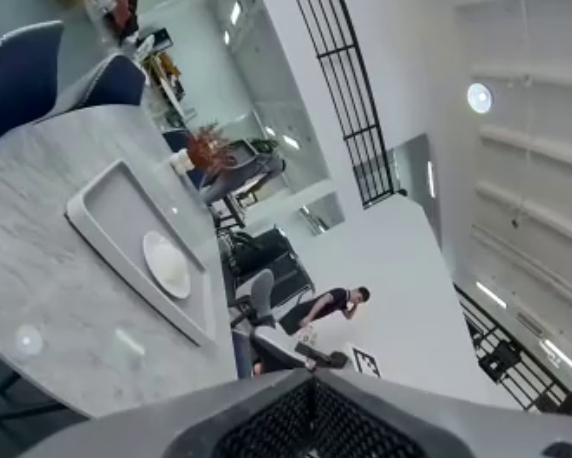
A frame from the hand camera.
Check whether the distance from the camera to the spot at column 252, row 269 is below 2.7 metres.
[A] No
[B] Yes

[A]

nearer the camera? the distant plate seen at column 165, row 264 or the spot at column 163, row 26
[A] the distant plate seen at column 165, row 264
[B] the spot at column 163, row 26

[A]

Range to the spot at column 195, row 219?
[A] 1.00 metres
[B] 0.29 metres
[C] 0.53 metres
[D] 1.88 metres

[A]

